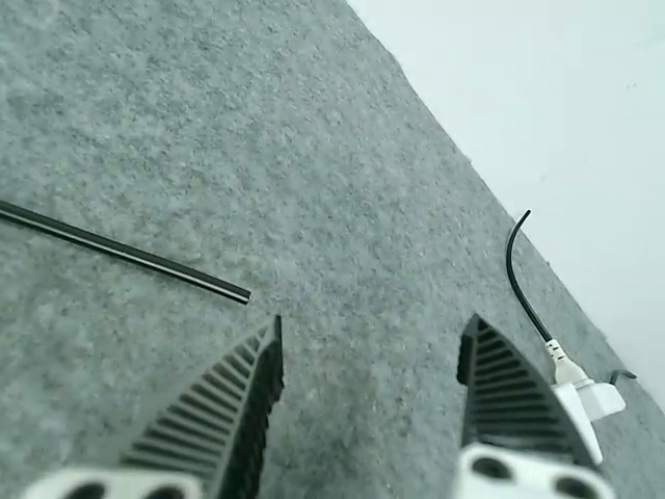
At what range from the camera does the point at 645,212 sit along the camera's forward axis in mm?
397

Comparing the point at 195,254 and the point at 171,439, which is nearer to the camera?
the point at 171,439

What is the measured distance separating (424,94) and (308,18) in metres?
0.132

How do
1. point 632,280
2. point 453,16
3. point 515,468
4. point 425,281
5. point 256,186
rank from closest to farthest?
point 515,468 < point 256,186 < point 425,281 < point 453,16 < point 632,280

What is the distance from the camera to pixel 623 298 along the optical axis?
443mm

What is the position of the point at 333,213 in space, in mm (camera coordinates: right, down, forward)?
(1, -21, 264)

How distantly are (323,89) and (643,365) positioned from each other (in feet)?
1.366

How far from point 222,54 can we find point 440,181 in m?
0.195

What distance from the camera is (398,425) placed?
22.9cm

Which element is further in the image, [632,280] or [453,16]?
[632,280]

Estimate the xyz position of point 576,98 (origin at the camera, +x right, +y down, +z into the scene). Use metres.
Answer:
(0.197, -0.122, 0.376)

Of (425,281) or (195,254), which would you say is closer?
(195,254)

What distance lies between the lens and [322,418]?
7.89 inches

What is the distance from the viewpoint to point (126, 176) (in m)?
0.187

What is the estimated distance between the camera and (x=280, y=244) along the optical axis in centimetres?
22.7

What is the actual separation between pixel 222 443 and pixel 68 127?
0.496 ft

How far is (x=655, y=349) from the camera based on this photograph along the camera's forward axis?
1.490ft

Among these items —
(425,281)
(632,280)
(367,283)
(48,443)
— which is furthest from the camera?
(632,280)

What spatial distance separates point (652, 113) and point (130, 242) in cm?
38.5

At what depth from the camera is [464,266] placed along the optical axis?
343mm

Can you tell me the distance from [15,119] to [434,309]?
23.3cm

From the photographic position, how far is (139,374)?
159 millimetres

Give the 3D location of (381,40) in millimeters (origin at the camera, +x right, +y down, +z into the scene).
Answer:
(45, -185, 413)
